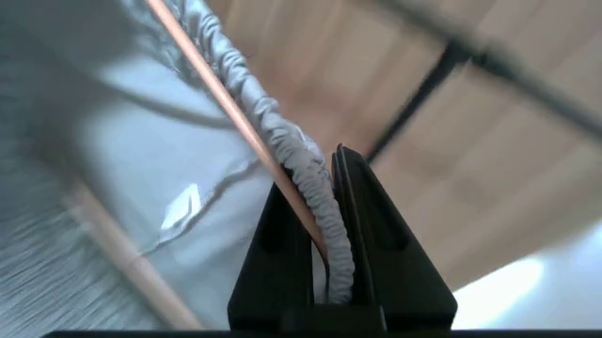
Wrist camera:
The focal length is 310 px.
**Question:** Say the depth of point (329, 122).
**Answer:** I'd say 29.7 in.

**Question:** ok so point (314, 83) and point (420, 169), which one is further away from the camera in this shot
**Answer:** Point (420, 169), by depth.

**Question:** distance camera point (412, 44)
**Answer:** The camera is 23.5 in from point (412, 44).

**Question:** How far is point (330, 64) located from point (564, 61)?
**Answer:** approx 18.0 in

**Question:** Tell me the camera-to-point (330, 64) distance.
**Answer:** About 25.1 in.

